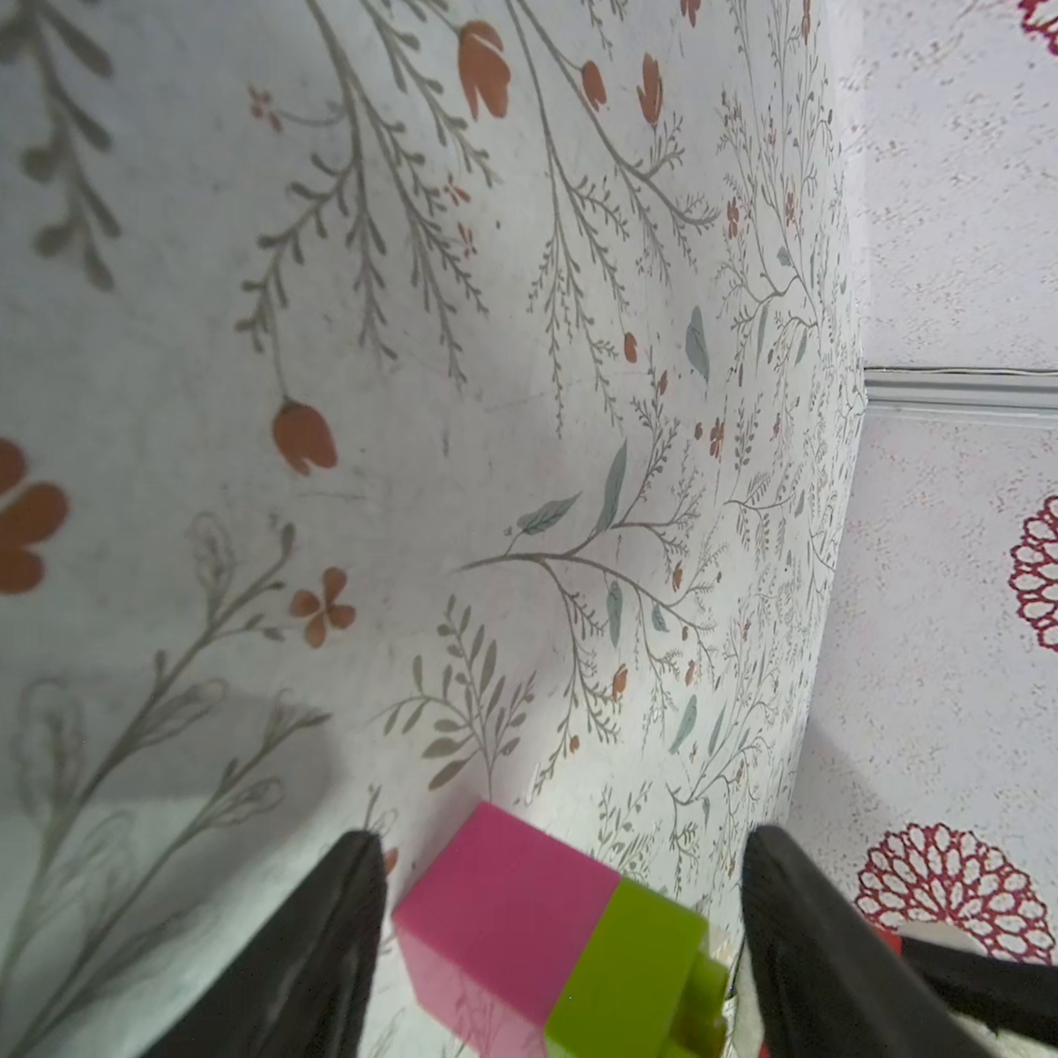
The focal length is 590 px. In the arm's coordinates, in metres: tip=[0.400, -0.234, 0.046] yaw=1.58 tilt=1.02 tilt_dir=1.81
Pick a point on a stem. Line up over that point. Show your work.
Stem: at (629, 971)
Where the gripper would land: (401, 769)
Offset right in the picture ≈ 0.007 m
Offset up in the picture ≈ -0.025 m
Picture right, in the arm's axes = (cos(yaw), sin(yaw)) = (cos(1.58), sin(1.58)) = (-0.009, 1.000)
Picture up, in the arm's axes = (-sin(yaw), cos(yaw)) = (-1.000, -0.009)
Move = offset right × picture right + offset up × picture up = 0.007 × (-0.009, 1.000) + (-0.025) × (-1.000, -0.009) = (0.025, 0.007) m
Goal = tip + move = (0.400, -0.234) + (0.025, 0.007) = (0.425, -0.227) m
Length of the move = √(0.025² + 0.007²) = 0.026 m
Lined up before moving (within 0.02 m)? 0.026 ≥ 0.02, so no
